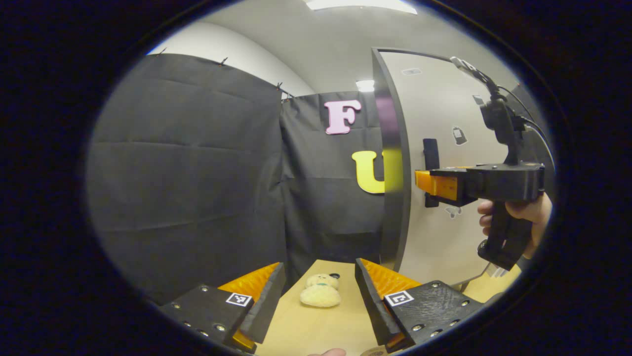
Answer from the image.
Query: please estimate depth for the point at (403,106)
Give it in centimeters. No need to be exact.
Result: That's 28 centimeters.
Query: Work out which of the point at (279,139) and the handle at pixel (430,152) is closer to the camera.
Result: Should be the handle at pixel (430,152).
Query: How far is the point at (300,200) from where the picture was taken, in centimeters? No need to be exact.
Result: About 118 centimeters from the camera.
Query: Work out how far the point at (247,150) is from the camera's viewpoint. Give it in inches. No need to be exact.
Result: Roughly 42 inches.
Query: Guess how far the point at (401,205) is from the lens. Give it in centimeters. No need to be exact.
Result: That's 32 centimeters.
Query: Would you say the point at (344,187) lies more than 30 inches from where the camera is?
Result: Yes.
